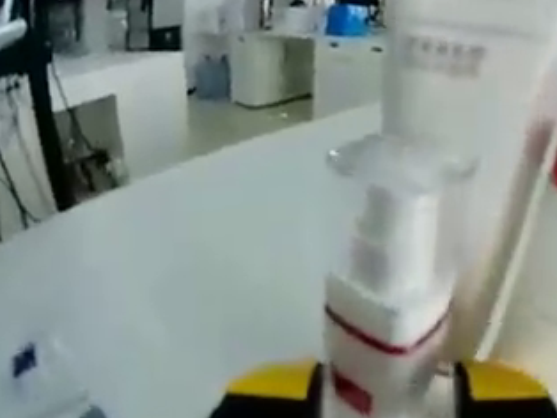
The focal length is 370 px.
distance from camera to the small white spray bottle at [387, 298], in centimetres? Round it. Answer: It's roughly 8cm from the lens.
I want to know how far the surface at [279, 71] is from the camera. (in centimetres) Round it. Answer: About 356cm.
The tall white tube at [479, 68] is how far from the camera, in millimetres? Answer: I'd estimate 73mm.
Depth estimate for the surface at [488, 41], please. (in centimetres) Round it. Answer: It's about 7cm away.
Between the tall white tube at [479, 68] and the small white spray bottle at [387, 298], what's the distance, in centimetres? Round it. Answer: roughly 6cm
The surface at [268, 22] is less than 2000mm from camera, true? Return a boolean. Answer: False
